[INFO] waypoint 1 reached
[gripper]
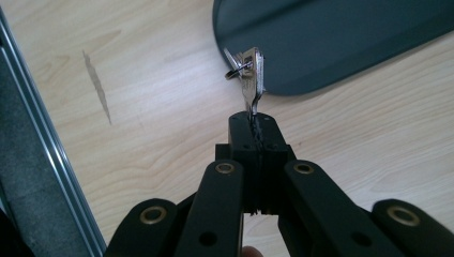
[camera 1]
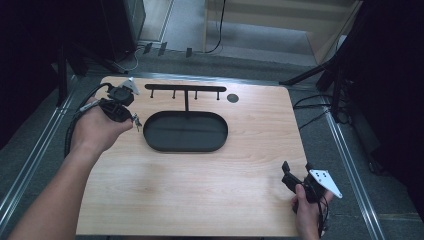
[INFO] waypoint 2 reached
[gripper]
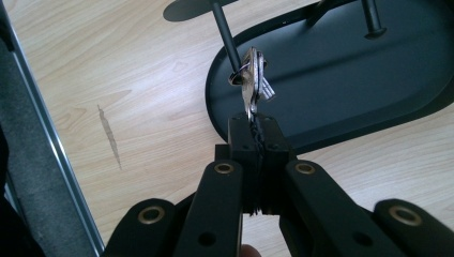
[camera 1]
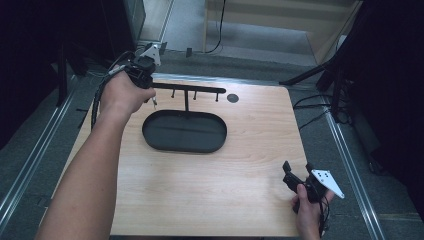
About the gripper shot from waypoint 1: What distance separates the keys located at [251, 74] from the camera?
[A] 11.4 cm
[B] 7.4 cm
A
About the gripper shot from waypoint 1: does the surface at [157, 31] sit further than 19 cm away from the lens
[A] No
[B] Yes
B
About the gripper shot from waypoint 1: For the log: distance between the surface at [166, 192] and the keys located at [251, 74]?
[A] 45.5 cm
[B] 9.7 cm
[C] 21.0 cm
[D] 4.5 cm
C
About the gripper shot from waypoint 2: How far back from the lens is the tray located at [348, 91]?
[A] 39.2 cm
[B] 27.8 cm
B
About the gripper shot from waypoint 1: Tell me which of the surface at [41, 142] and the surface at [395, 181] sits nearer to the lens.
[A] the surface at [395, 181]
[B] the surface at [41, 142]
A
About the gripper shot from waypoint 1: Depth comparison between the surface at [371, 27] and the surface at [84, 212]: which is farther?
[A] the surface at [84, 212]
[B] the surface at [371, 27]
A
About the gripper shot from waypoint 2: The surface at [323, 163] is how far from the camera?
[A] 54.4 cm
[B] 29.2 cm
B
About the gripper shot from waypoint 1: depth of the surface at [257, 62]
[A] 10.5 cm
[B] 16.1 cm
A
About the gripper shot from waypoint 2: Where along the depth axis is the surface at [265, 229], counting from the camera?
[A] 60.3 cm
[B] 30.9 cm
B
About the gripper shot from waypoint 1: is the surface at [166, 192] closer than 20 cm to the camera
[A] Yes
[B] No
B
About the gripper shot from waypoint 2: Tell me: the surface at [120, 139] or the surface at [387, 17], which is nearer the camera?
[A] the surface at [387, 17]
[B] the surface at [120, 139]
A
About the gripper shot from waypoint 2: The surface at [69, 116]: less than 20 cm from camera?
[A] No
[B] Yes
A
